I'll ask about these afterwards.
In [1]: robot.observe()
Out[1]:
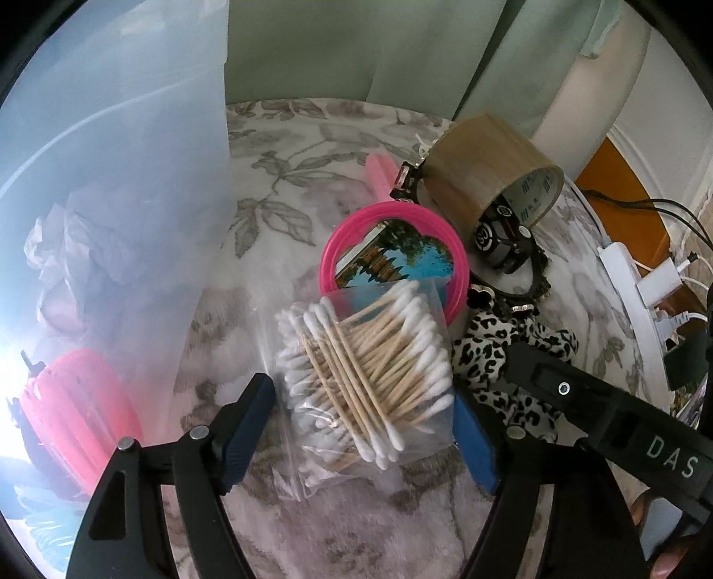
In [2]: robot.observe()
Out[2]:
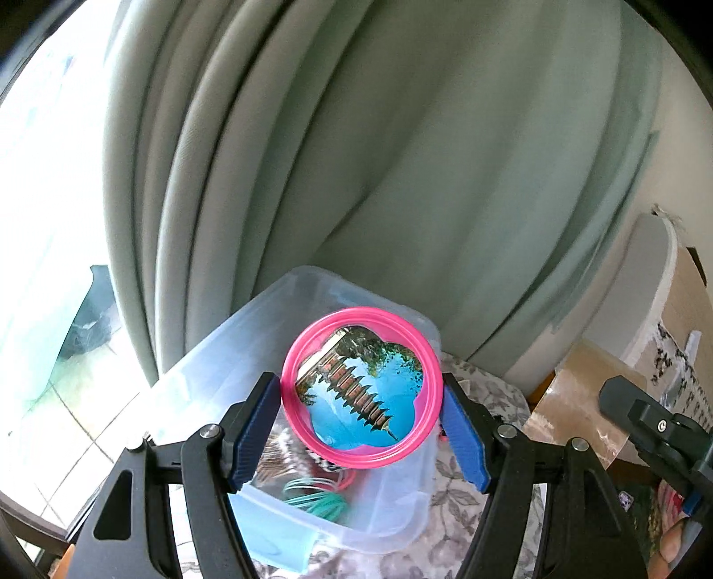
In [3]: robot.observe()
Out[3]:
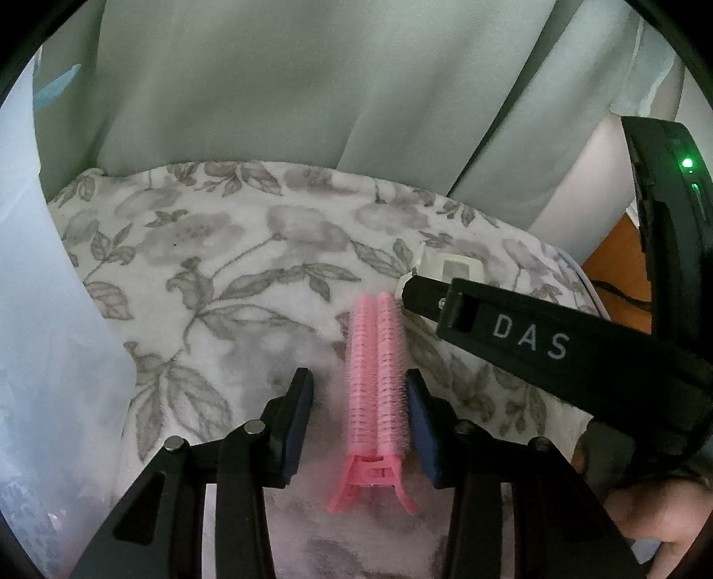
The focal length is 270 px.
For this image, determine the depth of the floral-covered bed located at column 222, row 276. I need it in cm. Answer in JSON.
{"answer_cm": 15.7}
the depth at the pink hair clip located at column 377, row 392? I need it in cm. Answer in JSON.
{"answer_cm": 11.8}
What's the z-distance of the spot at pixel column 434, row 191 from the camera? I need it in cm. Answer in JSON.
{"answer_cm": 25.6}
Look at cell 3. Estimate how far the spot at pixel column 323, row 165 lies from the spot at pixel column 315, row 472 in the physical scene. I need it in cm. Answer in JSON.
{"answer_cm": 25.0}
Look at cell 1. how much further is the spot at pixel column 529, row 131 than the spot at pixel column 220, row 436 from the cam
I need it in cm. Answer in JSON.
{"answer_cm": 27.7}
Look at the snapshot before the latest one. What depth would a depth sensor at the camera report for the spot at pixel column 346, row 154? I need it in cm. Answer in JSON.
{"answer_cm": 42.4}
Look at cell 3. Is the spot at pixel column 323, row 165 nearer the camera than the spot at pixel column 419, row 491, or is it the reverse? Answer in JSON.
{"answer": "spot at pixel column 419, row 491"}
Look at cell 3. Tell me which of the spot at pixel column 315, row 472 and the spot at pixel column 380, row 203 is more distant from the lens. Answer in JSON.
{"answer": "spot at pixel column 380, row 203"}
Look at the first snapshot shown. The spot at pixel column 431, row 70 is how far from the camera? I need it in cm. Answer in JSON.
{"answer_cm": 26.4}
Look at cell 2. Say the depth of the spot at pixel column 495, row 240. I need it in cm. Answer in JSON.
{"answer_cm": 45.9}
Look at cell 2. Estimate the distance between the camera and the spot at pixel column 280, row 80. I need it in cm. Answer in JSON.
{"answer_cm": 20.6}
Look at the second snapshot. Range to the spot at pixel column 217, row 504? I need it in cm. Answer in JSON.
{"answer_cm": 4.6}
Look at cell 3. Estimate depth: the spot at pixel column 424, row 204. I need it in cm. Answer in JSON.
{"answer_cm": 25.5}
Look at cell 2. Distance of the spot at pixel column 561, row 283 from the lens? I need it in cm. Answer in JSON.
{"answer_cm": 44.1}
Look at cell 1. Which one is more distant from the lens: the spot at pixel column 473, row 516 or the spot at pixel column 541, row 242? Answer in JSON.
{"answer": "spot at pixel column 541, row 242"}
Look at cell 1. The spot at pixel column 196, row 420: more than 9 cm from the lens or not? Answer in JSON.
{"answer": true}
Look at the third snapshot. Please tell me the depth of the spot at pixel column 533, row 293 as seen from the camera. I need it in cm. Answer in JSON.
{"answer_cm": 22.2}
